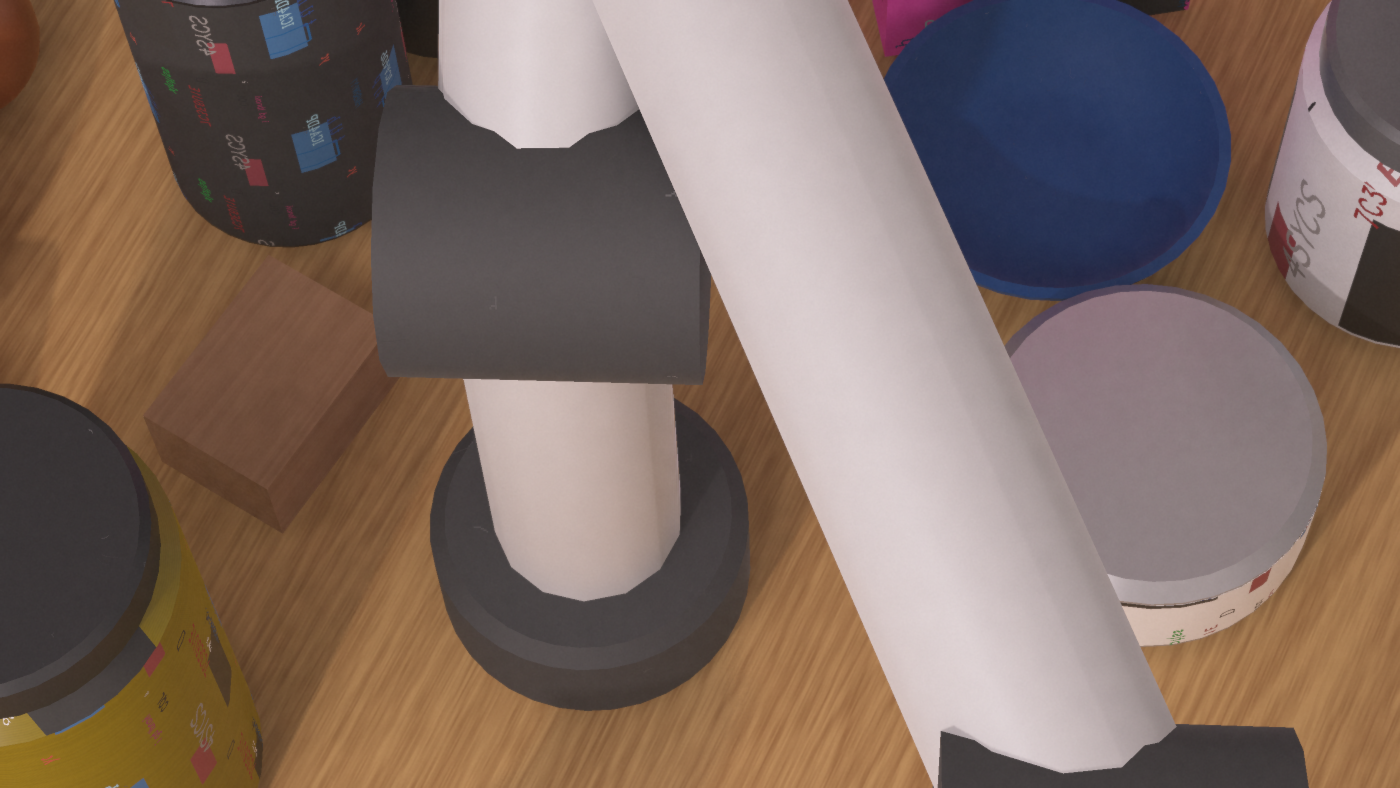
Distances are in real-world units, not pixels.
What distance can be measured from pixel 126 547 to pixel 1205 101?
319 millimetres

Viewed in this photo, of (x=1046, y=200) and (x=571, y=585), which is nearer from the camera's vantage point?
(x=571, y=585)

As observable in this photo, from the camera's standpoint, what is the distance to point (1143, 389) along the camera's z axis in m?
0.774

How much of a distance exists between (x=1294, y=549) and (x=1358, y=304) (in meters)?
0.070

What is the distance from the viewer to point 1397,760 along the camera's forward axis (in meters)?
0.768

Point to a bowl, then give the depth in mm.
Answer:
[1063, 141], 841 mm

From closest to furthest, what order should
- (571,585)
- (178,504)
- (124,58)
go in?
(571,585), (178,504), (124,58)

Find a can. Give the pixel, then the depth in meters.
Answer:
(1177, 449), 0.767 meters

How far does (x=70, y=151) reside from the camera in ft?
2.795

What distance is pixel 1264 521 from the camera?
75.8cm

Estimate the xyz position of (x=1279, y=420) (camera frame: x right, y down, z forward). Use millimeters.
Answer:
(139, 6, 770)

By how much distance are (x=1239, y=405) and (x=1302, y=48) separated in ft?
0.429

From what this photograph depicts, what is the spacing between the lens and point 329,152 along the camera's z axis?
79.7 centimetres

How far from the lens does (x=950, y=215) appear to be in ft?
2.724

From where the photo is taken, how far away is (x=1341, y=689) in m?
0.776

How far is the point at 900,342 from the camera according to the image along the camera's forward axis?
0.572 metres

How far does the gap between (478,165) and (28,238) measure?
0.858ft

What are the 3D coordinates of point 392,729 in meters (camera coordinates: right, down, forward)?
(-0.074, 0.081, 0.778)

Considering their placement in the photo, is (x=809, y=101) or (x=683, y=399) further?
(x=683, y=399)
